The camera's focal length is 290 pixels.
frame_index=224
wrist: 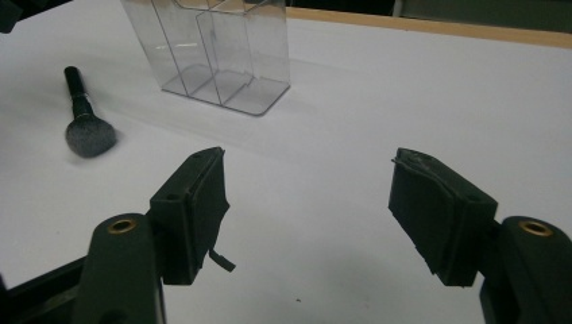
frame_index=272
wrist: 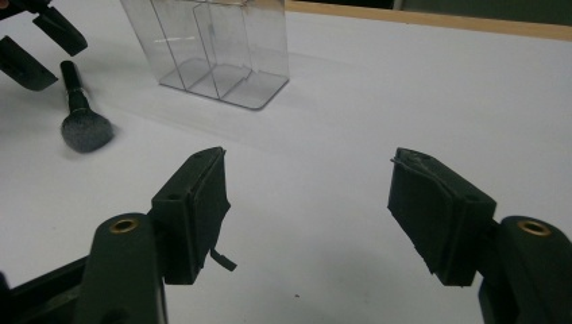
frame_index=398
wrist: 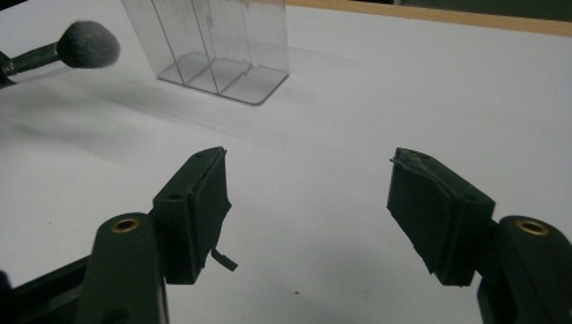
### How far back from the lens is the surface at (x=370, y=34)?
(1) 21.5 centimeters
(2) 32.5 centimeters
2

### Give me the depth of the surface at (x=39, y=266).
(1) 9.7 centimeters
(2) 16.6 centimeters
2

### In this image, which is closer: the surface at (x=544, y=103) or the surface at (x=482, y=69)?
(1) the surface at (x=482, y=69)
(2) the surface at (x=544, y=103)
2

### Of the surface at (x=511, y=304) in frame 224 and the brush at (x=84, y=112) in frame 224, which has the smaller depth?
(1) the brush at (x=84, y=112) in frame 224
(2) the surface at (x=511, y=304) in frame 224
2

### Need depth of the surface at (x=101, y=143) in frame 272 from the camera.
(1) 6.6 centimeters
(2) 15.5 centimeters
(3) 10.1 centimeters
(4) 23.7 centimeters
4

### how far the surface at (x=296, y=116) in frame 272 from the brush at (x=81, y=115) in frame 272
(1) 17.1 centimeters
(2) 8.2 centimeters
1

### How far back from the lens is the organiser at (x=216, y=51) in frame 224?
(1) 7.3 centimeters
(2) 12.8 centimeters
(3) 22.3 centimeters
3

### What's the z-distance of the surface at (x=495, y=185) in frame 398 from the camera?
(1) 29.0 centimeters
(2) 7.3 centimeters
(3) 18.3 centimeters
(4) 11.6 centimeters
3

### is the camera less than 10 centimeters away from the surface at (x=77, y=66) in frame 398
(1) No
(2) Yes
1

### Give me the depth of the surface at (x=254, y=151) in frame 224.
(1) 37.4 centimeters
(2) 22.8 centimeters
2

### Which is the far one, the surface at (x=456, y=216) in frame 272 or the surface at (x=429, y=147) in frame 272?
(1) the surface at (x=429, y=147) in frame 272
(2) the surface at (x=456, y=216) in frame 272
1

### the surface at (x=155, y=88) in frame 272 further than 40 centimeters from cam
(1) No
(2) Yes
1

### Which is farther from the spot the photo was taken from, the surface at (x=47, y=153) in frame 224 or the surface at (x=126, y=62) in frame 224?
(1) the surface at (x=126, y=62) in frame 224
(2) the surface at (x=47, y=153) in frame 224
1

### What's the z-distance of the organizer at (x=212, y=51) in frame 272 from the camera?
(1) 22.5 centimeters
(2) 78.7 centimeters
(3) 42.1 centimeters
1

